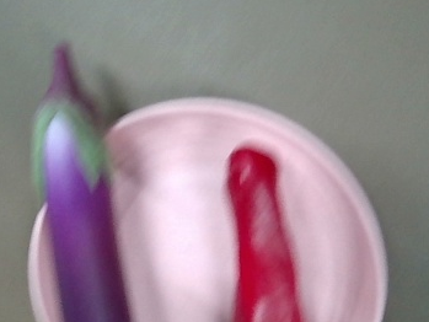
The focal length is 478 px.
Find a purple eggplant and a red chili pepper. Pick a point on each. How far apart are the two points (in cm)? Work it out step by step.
Purple eggplant: at (95, 295), depth ≈ 23.9 cm
Red chili pepper: at (266, 283), depth ≈ 23.5 cm
Offset across the image ≈ 8.5 cm
Depth offset = 23.9 - 23.5 = 0.4 cm
Distance = √(offset across the image² + depth offset²) = √(8.5² + 0.4²) = 8.5 cm
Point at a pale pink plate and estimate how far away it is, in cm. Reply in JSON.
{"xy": [181, 269], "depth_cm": 28.5}
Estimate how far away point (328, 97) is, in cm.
25.8
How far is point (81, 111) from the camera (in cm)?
22.8
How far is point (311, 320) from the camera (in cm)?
27.0
